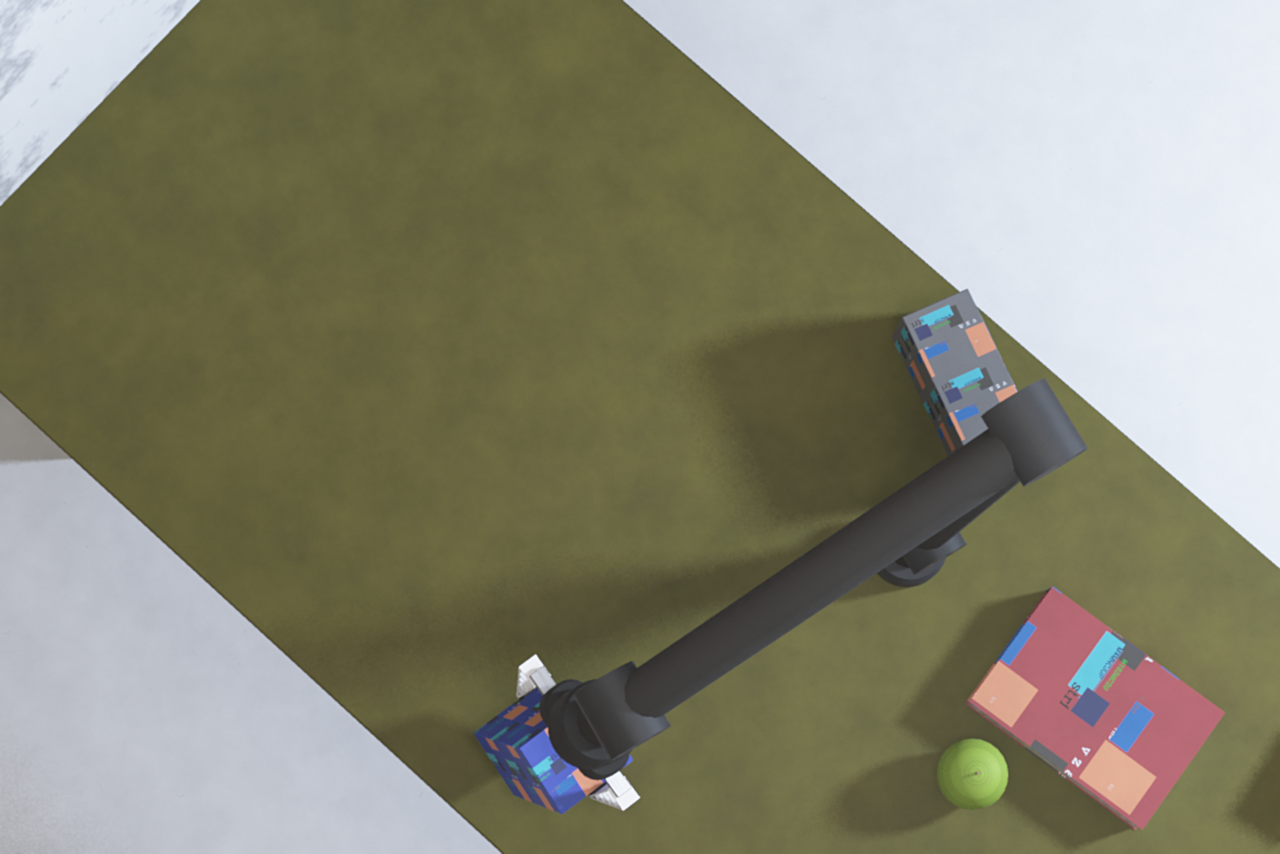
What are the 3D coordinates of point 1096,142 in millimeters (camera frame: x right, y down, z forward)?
(586, -365, 3263)

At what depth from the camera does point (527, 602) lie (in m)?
2.29

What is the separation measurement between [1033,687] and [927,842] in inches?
6.57

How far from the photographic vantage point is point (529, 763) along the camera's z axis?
6.904 feet

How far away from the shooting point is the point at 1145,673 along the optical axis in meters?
2.25

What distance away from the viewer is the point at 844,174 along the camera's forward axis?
3.25 meters

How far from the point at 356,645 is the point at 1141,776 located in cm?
70.6

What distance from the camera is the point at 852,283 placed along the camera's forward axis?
234.2cm

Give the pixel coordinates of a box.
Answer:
(953, 366)

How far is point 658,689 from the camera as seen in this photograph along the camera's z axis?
1884mm

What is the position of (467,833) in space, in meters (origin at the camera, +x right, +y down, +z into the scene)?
(-0.211, 0.497, 3.112)

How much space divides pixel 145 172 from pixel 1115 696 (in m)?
1.00

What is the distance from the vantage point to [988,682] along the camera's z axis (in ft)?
7.38

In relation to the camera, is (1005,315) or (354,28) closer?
(354,28)

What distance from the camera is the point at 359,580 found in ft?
7.53

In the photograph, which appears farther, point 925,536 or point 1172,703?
point 1172,703

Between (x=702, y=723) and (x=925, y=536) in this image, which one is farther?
(x=702, y=723)

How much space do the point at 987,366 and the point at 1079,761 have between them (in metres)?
0.36
